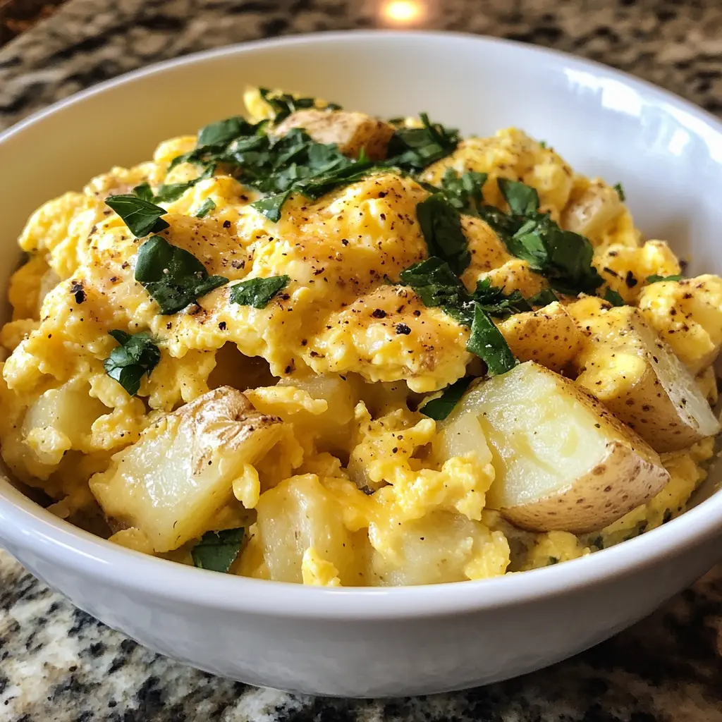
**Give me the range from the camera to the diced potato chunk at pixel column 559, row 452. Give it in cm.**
roughly 25.2 centimeters

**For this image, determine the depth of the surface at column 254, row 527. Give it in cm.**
roughly 25.7 centimeters

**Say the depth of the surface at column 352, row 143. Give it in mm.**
roughly 326 millimeters

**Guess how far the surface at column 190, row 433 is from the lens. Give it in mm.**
roughly 257 millimeters

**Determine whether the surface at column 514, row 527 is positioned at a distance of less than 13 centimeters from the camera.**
no

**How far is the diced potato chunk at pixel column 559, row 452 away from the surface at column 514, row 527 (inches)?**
roughly 0.8 inches

